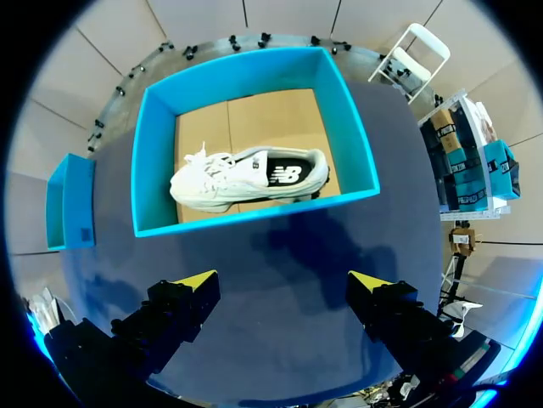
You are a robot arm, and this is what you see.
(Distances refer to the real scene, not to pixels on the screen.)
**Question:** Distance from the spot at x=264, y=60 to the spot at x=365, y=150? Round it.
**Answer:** about 26 cm

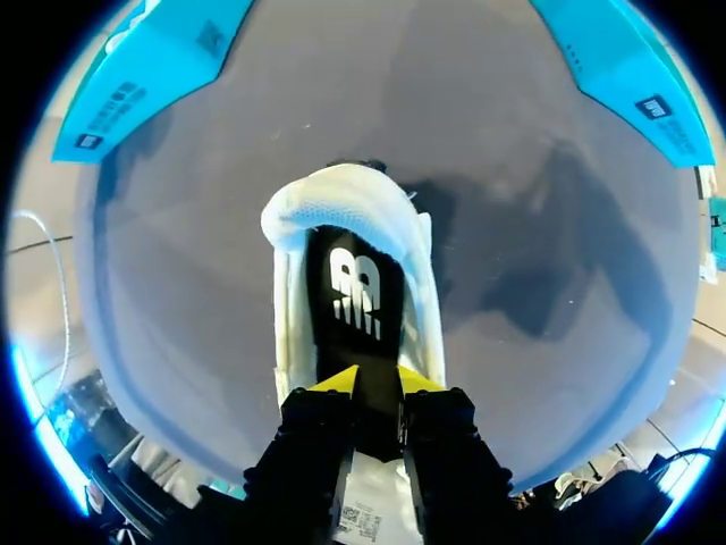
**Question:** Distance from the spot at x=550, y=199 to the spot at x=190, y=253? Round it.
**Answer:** about 34 cm

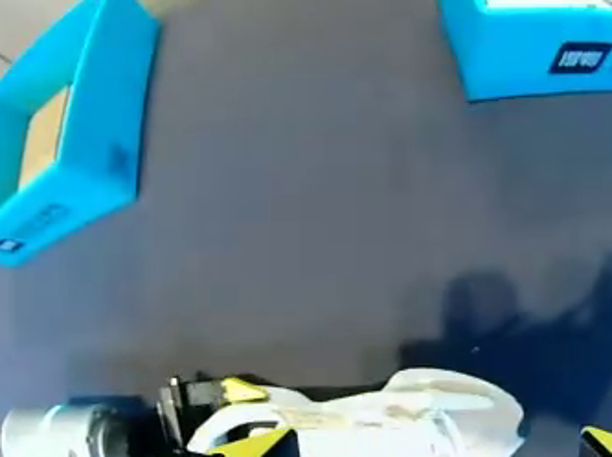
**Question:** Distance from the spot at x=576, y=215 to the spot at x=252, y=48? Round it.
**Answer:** about 43 cm

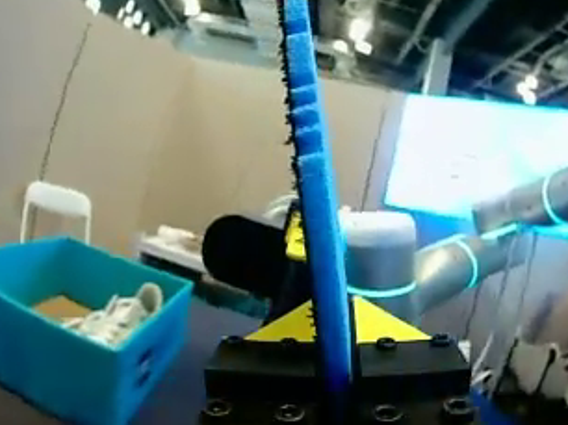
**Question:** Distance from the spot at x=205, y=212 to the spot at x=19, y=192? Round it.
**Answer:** about 126 cm

